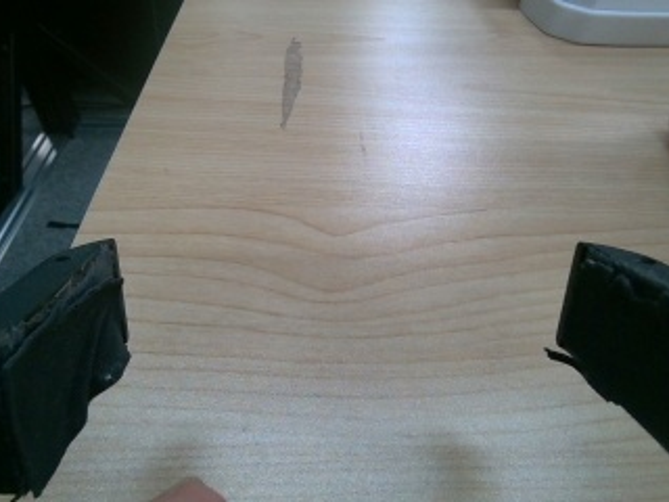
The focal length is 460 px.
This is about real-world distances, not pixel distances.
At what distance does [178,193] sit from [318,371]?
3.43 inches

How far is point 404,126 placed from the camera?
8.20 inches

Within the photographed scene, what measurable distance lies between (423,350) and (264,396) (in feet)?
0.15

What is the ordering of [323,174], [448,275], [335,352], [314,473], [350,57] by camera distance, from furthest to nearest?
[350,57] → [323,174] → [448,275] → [335,352] → [314,473]

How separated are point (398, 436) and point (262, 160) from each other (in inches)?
4.60

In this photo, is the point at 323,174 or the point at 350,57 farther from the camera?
the point at 350,57

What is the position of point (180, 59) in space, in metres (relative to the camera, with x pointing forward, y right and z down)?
(0.235, -0.082, -0.102)

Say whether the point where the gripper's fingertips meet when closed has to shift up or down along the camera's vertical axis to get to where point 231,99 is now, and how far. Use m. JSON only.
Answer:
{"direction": "up", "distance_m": 0.080}

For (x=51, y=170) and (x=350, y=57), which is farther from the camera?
(x=51, y=170)

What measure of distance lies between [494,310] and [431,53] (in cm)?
17.8

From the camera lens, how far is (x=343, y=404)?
11.7cm

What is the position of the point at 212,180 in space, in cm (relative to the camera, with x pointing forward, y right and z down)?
(17.1, -4.7, -2.7)

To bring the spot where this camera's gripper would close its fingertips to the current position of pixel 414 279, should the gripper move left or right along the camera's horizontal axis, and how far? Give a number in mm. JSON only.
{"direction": "right", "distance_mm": 26}

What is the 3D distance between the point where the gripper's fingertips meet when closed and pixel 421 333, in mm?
37

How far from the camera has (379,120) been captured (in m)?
0.21

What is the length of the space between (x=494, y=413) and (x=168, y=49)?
0.24 m

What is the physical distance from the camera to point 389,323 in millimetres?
136

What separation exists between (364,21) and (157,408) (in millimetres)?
261

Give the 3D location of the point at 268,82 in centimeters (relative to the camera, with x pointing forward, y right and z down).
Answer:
(22.6, -3.3, -8.5)

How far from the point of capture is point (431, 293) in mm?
145

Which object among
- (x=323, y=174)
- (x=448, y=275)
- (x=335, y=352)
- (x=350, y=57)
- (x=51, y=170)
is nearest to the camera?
(x=335, y=352)

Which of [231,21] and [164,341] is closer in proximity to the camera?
[164,341]

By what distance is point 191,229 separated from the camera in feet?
0.50

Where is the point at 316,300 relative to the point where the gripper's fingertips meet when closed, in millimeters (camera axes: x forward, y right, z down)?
(25, -5, 7)

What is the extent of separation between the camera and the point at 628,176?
0.20m

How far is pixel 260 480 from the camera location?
10.3 cm

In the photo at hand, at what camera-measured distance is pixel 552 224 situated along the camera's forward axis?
17.2 centimetres
